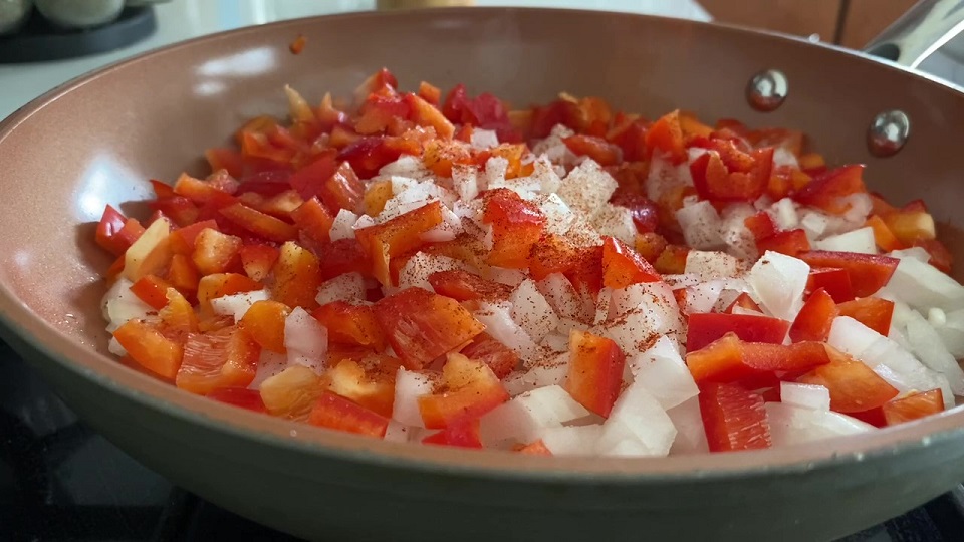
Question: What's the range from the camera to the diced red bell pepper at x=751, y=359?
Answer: About 236 mm.

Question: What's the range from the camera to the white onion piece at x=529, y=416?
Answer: About 232 mm.

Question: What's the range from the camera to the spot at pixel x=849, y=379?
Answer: About 240 mm.

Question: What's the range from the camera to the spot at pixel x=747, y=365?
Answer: About 235 mm.

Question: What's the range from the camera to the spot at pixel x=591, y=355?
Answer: About 238 mm.

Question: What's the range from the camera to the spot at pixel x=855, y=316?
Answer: About 270 mm.

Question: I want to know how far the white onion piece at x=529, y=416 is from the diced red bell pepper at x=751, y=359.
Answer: My estimate is 45 mm.

